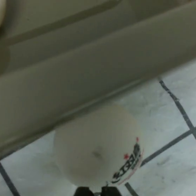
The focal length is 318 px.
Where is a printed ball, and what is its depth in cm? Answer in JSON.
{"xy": [98, 146], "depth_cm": 14.7}
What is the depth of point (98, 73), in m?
0.071
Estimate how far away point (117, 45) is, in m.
0.074
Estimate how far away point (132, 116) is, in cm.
16.3
